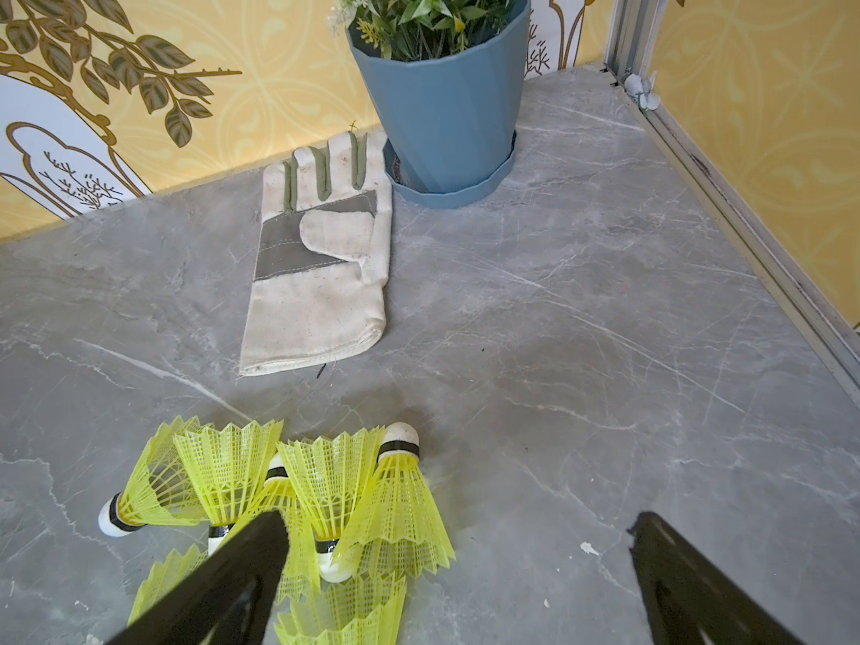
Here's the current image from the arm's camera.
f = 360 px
How far must the end effector travel sideways and vertically to aim directly at the neon yellow plastic shuttlecock at (328, 623)? Round it.
3 in to the left and 6 in down
how far forward along the tool axis is the neon yellow plastic shuttlecock at (328, 623) relative to the finger tips
Round it.
~2 in
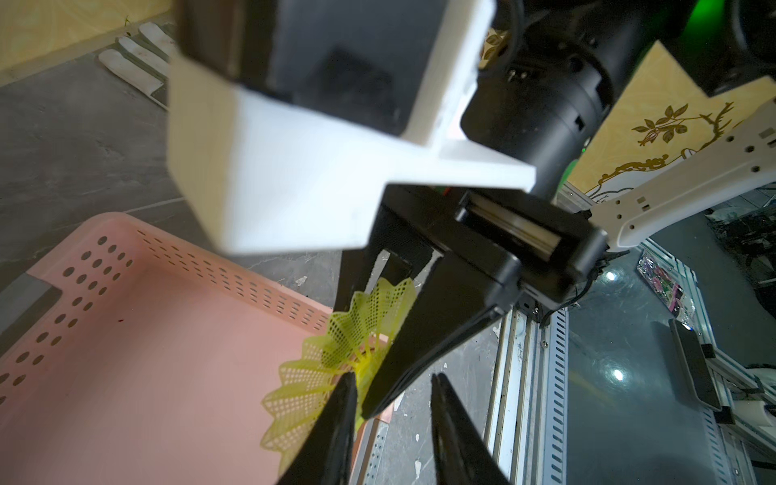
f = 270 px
how far forward along the tool axis is the pink perforated plastic storage box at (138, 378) relative to the finger tips
Round it.
~4 in
